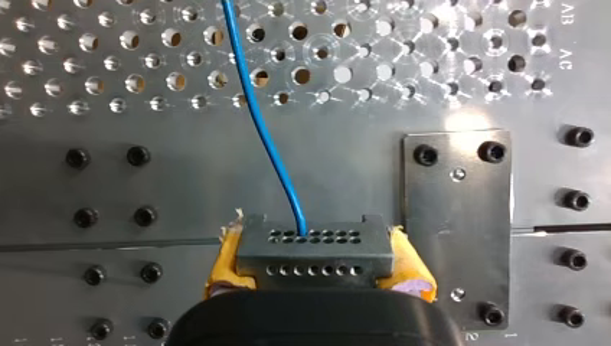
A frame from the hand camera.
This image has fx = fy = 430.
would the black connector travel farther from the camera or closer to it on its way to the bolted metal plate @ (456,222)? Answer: Farther
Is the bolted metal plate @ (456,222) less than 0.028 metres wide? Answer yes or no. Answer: No
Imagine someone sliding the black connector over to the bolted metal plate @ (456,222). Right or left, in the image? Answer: Right
